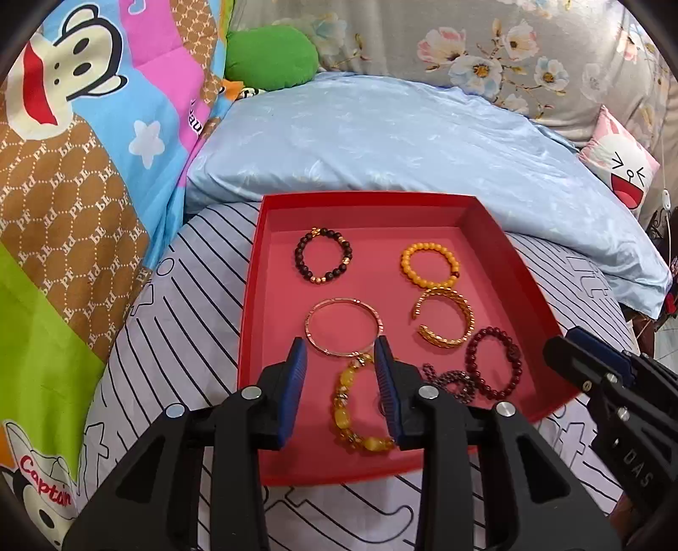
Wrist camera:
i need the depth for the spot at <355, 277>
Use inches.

10

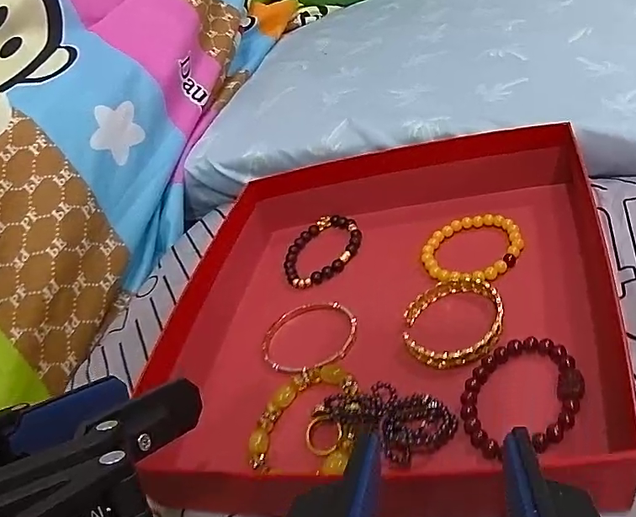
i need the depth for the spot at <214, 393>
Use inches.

12

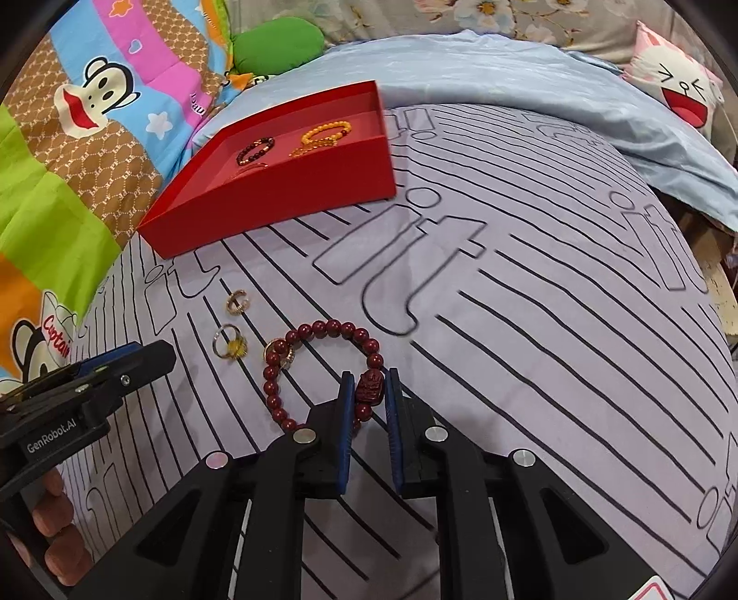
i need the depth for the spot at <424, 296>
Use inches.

6

